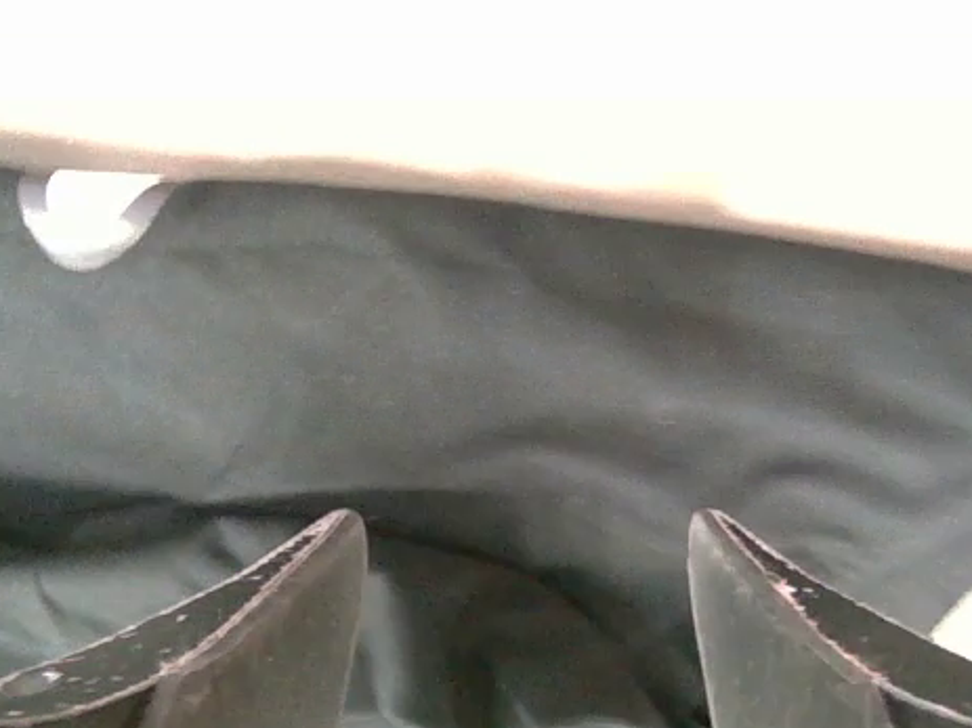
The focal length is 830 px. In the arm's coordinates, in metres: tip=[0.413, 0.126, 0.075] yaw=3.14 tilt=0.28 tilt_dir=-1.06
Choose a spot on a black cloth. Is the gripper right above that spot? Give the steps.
Black cloth: at (525, 387)
Going straight down, the gripper lands at: (560, 367)
Error right in the image ≈ -0.008 m
Error up in the image ≈ -0.006 m
Image right, in the arm's axes = (cos(yaw), sin(yaw)) = (cos(3.14), sin(3.14)) = (-1.000, 0.002)
Image up, in the arm's axes = (-sin(yaw), cos(yaw)) = (-0.002, -1.000)
Move = error right * image right + error up * image up = -0.008 * (-1.000, 0.002) + (-0.006) * (-0.002, -1.000) = (0.008, 0.006) m
New position = tip + move = (0.413, 0.126) + (0.008, 0.006) = (0.421, 0.132) m
Length of the move = sqrt(0.008^2 + 0.006^2) = 0.010 m
Lined up (within 0.02 m)? 0.010 < 0.02, so yes
